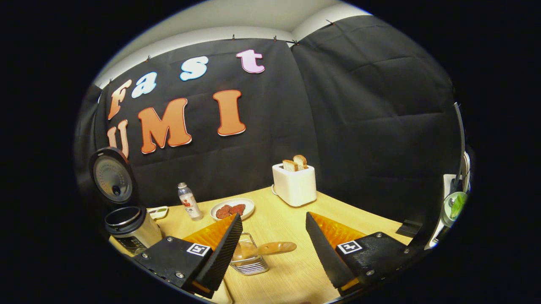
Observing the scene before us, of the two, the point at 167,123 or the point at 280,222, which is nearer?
the point at 280,222

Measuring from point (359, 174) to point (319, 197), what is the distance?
1.174 ft

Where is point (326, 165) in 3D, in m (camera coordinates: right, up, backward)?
(0.392, -0.084, -0.899)

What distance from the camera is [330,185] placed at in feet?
2.890

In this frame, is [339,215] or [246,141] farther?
[246,141]

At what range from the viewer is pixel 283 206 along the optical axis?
0.533 m

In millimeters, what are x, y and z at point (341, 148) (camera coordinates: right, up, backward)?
(451, 44, -774)

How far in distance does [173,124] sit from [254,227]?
742 millimetres

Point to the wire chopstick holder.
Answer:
(251, 264)

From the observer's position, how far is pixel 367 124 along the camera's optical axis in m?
0.595

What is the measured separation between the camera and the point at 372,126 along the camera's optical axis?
22.38 inches

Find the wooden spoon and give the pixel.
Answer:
(270, 247)

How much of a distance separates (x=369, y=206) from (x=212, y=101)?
1202 millimetres

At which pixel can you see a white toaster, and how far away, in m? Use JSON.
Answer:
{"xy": [295, 183], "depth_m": 0.474}

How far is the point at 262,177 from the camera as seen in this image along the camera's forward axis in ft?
2.721

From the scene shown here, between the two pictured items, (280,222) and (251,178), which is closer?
(280,222)

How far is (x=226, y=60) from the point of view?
2.225ft

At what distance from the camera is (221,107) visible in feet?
2.334

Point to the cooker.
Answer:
[131,228]

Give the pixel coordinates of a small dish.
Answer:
(158,212)

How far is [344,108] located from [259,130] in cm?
55.9

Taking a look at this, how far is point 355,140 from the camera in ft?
2.233

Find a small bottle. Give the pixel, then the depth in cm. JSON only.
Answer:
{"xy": [188, 201], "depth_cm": 45.2}
